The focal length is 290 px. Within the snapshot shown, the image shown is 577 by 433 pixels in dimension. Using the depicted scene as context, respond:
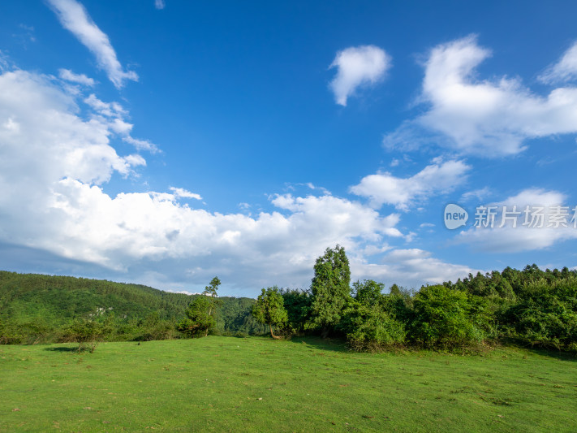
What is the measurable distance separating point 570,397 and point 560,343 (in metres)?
22.6

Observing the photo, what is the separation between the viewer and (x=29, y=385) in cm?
1487

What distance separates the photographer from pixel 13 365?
2036 cm

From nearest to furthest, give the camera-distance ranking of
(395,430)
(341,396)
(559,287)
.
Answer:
(395,430)
(341,396)
(559,287)

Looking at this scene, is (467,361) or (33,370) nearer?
(33,370)

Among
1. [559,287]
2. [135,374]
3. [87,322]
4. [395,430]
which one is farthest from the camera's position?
[559,287]

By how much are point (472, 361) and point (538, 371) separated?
202 inches

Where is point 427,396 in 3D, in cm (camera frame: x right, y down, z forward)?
(659, 858, 1328)

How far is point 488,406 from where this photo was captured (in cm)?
1139

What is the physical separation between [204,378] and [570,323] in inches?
1403

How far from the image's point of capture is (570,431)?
8.50 meters

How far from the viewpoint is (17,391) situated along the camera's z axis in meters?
13.6

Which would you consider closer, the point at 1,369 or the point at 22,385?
the point at 22,385

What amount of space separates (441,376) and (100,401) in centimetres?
1930

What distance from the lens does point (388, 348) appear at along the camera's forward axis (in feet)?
97.4

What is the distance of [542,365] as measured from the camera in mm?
23481

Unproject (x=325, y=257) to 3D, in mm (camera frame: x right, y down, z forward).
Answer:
(6673, 7617, 50221)

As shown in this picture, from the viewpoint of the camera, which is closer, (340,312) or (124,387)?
(124,387)

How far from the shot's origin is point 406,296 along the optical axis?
163 ft

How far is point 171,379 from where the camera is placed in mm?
16703

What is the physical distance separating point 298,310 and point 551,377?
118 feet

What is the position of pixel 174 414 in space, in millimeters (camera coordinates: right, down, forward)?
(-3966, 7026, 10215)

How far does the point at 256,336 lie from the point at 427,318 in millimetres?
31278
